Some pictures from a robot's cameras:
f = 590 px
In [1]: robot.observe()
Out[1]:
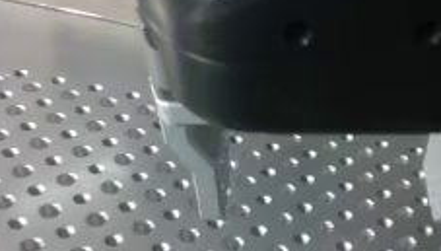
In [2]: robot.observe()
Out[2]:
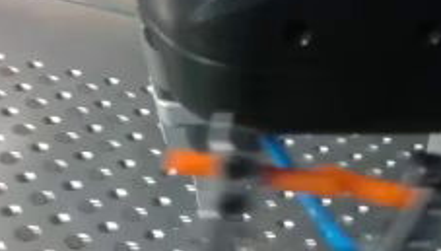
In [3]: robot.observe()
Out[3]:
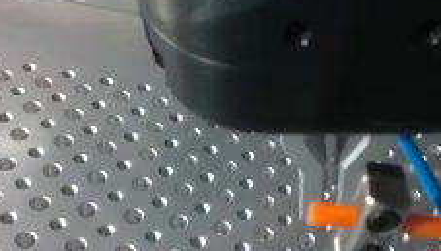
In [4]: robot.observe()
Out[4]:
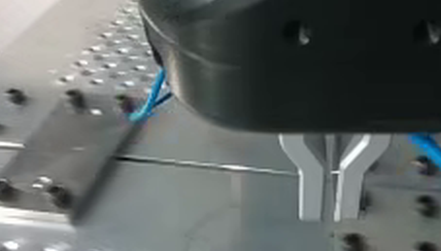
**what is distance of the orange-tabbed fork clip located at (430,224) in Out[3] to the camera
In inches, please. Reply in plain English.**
Relative to the camera, the orange-tabbed fork clip located at (430,224) in Out[3] sits at a depth of 2.9 in.

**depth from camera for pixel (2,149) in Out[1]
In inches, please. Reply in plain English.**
The scene depth at pixel (2,149) in Out[1] is 11.5 in.

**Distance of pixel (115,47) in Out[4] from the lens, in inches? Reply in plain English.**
Measured from the camera, pixel (115,47) in Out[4] is 16.6 in away.

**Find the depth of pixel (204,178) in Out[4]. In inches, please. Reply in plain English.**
From the lens, pixel (204,178) in Out[4] is about 11.7 in away.

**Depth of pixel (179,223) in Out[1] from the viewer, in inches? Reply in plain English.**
The camera sees pixel (179,223) in Out[1] at a depth of 10.4 in.

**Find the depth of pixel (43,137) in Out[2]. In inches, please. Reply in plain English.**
From the look of it, pixel (43,137) in Out[2] is 11.7 in from the camera.

